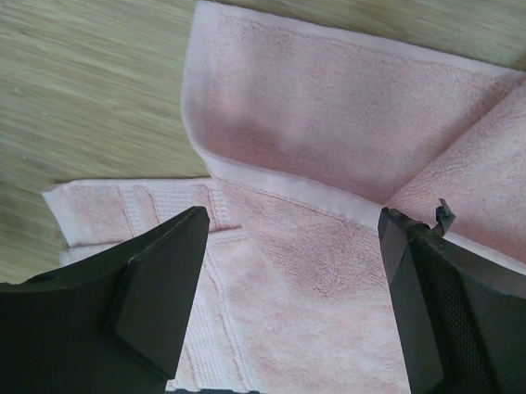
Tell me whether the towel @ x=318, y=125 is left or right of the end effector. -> right
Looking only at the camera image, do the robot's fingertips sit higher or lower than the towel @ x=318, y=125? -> lower
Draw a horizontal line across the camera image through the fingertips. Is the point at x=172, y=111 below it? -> no
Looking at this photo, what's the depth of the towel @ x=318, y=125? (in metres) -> 0.199 metres
